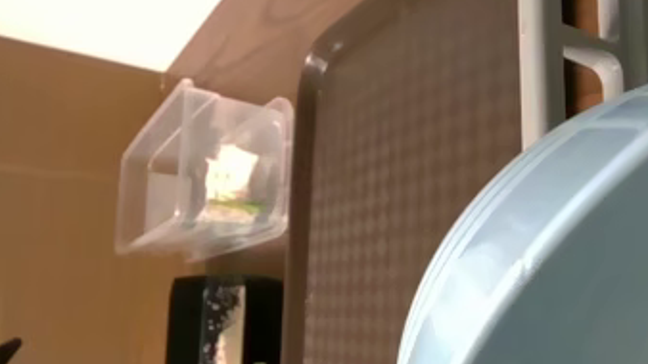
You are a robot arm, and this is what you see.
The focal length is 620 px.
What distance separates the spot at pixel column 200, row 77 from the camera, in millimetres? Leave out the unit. 951
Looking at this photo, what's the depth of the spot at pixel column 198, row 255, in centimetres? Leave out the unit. 81.7
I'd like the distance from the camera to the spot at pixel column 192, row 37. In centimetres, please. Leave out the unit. 105.2
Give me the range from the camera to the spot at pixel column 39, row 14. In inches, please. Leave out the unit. 40.5
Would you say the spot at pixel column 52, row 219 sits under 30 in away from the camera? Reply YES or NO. NO
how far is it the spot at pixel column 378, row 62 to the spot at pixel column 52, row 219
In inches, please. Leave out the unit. 31.9
